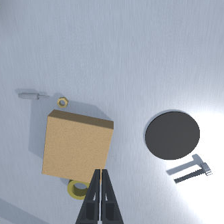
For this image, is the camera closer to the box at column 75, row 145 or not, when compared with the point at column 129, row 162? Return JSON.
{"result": true}

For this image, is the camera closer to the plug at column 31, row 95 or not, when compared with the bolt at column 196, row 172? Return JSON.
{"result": true}

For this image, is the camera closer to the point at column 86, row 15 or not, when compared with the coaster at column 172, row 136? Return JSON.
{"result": true}

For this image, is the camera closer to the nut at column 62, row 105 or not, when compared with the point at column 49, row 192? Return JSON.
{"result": true}

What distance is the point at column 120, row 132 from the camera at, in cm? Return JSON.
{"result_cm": 32}

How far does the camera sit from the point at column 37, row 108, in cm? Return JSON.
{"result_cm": 30}

